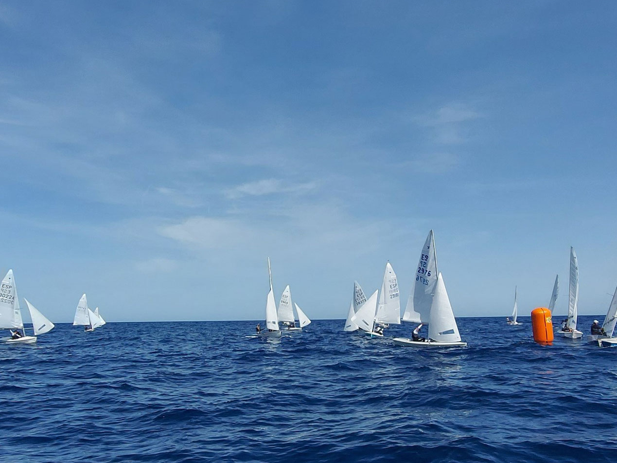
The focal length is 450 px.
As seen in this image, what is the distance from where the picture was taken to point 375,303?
62223 millimetres

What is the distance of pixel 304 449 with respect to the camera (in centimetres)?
1257

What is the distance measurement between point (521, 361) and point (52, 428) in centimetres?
2899

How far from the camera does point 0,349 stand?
46859 millimetres

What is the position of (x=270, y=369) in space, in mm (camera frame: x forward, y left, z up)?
(30516, 2713, -9874)

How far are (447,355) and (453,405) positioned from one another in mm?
18395

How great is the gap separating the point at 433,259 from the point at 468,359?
8.51 meters

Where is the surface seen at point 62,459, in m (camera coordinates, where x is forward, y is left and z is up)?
(11.70, 6.90, -6.45)

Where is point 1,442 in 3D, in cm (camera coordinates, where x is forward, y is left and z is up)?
(1334, 983, -680)

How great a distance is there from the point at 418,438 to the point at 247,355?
3016cm

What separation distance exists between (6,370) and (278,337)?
35.4 metres

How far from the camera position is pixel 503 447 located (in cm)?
1231

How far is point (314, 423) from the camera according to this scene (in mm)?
15584

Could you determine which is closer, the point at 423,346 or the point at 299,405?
the point at 299,405

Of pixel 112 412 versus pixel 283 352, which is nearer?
pixel 112 412

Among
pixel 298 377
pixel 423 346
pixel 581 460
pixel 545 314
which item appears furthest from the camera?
pixel 545 314

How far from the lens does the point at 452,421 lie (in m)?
15.3

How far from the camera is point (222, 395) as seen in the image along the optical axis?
840 inches

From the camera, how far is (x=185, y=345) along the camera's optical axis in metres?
57.0

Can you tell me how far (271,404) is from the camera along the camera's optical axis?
1900 centimetres

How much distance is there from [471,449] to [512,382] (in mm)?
12638

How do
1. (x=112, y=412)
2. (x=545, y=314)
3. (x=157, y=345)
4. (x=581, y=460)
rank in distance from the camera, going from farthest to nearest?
(x=157, y=345) > (x=545, y=314) > (x=112, y=412) > (x=581, y=460)

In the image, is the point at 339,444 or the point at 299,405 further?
the point at 299,405
